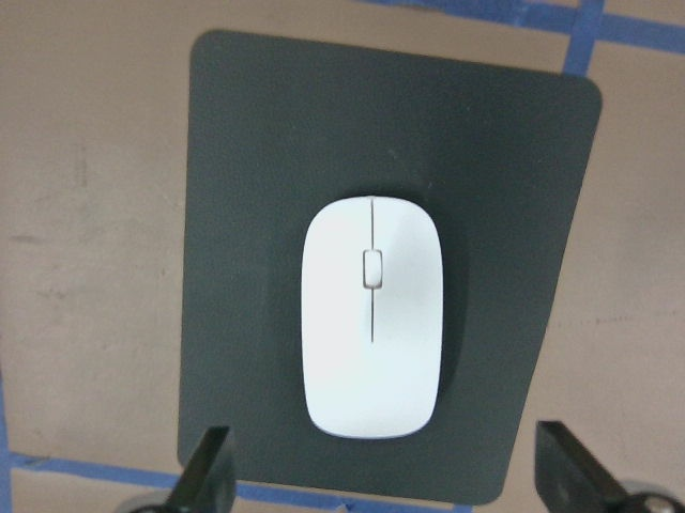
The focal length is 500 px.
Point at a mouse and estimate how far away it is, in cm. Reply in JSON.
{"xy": [371, 255], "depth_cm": 19.6}
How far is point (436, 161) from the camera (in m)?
0.20
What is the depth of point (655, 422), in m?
0.24
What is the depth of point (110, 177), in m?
0.21
